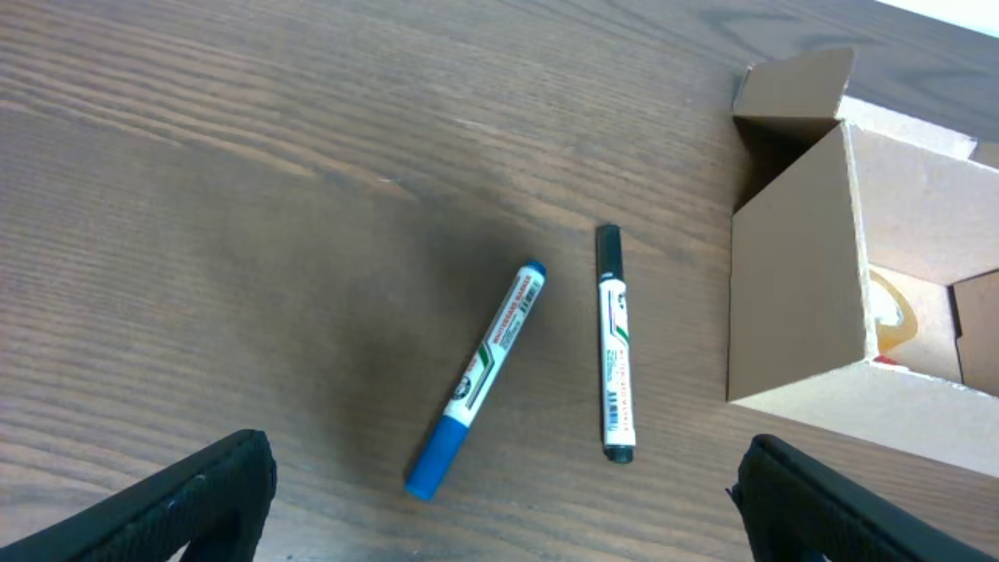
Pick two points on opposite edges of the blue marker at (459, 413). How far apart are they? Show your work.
True size ≈ 13.8 cm
Edges: (416, 496), (538, 262)
Size in pixels = √((538 - 416)² + (496 - 262)²) = 264 px
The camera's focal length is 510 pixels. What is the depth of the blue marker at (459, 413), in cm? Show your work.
Distance from the camera = focal length × true size / size in pixels = 510 × 13.8 / 264 = 26.7 cm
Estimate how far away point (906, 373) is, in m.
0.209
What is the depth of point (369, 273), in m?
0.286
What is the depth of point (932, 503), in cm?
29.6
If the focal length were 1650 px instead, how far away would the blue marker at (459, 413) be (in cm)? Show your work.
Distance from the camera = focal length × true size / size in pixels = 1650 × 13.8 / 264 = 86.2 cm
